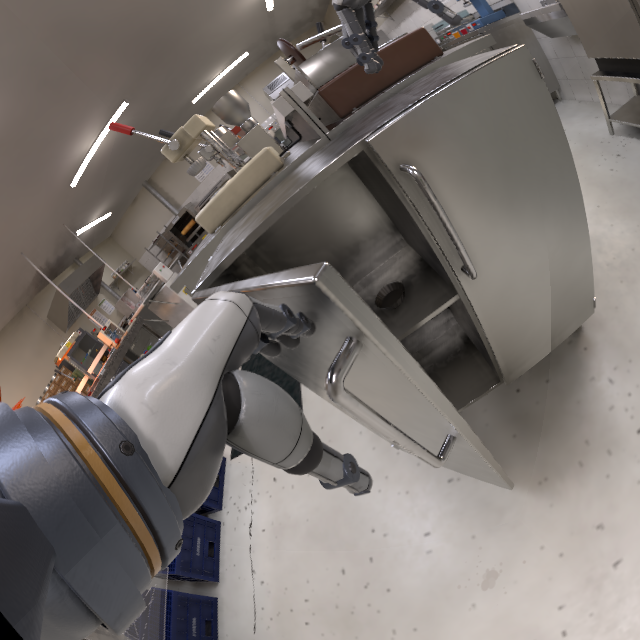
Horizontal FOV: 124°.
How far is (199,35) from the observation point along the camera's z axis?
1.868 m

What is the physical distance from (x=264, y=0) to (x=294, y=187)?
3.810m

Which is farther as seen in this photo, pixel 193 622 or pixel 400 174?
pixel 193 622

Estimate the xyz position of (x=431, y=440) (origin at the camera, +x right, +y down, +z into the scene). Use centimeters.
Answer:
(17.9, 19.3, 42.3)

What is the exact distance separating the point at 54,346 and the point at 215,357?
203.74 inches

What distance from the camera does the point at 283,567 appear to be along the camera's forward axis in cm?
88.0

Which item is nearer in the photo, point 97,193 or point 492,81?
point 492,81

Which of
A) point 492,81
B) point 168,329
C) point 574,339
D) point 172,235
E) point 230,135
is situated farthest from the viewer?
point 172,235

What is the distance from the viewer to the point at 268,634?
662 mm

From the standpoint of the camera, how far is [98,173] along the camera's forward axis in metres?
2.788

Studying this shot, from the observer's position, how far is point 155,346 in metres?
0.093

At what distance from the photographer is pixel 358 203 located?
0.725 m

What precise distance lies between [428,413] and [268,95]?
5.533m

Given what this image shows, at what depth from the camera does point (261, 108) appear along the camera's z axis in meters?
4.663

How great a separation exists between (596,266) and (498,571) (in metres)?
1.085

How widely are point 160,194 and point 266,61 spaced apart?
3.492 meters

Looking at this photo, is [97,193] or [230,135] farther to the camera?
[97,193]

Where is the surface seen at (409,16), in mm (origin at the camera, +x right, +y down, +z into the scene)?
(1100, -3730, 2108)

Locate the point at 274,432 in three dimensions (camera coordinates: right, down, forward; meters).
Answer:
(-0.016, 0.040, 0.098)

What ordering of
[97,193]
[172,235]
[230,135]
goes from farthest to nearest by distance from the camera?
[172,235] → [97,193] → [230,135]

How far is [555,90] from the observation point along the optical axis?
1.402 meters

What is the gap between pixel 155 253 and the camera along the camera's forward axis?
607.0cm

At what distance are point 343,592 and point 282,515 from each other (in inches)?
18.30
